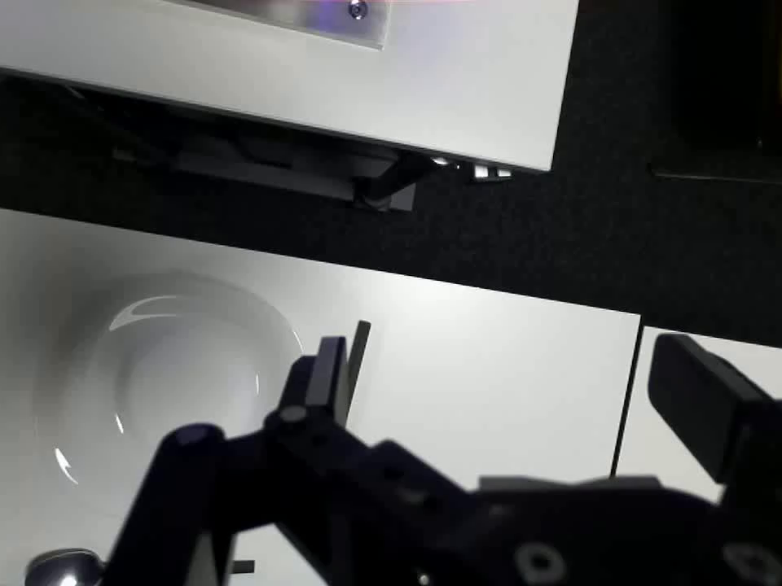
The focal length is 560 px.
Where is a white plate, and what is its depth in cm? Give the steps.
Location: (178, 348)
Edge pixels: (38, 449), (266, 303)
Span in the image = √((266 − 38)² + (449 − 303)²) = 271 px
True span ≈ 23.4 cm
Depth = focal length × true span / span in the image = 560 × 23.4 / 271 = 48.4 cm
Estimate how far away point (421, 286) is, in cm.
52.6
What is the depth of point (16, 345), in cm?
47.9
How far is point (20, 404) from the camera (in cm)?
48.2
